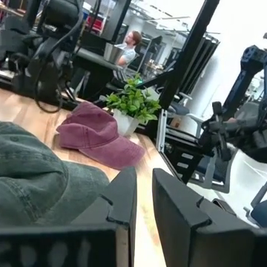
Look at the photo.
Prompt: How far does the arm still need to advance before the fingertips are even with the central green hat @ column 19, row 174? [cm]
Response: The central green hat @ column 19, row 174 is 18.5 cm ahead.

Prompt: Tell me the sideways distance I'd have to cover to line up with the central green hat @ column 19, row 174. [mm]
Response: Close to 151 mm left.

